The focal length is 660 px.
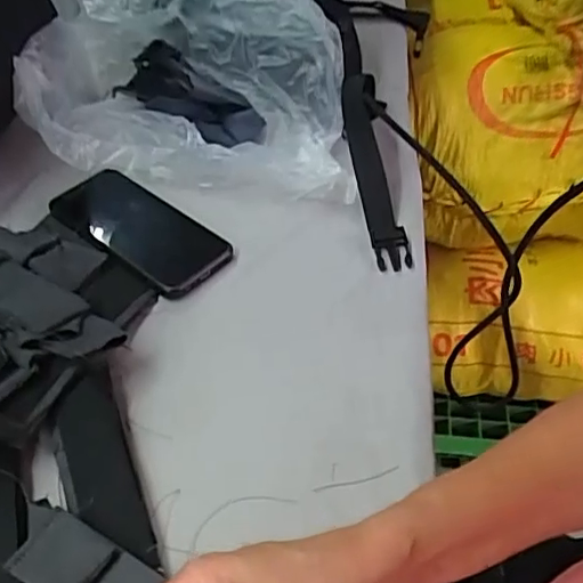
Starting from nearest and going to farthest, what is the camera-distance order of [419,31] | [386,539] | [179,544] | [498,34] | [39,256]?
[386,539], [179,544], [39,256], [419,31], [498,34]

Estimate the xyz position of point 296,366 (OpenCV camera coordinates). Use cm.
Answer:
(0.3, 5.9, 51.0)

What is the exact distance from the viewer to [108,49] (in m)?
0.675

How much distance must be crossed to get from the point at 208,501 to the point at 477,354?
2.278 feet

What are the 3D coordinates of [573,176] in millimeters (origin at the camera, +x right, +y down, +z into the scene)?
(373, -151, 911)

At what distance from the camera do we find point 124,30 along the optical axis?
675mm

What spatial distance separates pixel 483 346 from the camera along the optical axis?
1.021 metres

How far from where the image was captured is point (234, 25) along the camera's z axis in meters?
0.625

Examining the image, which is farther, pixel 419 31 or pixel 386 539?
pixel 419 31

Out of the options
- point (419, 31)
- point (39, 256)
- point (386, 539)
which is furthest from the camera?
point (419, 31)

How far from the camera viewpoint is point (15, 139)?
611 mm

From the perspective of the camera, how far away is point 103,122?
0.623m

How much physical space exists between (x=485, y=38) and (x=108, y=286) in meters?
0.641

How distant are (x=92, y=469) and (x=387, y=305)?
26.2cm

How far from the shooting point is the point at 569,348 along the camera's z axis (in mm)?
995

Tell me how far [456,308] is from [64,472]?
0.724 meters

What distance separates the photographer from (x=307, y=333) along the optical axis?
1.733ft

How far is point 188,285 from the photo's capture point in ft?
1.747

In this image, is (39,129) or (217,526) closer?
(217,526)

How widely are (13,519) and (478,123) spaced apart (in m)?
0.738

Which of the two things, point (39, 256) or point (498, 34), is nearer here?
point (39, 256)

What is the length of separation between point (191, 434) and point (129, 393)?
57 mm

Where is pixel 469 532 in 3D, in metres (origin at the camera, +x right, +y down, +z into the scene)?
(0.087, 0.118, 0.320)
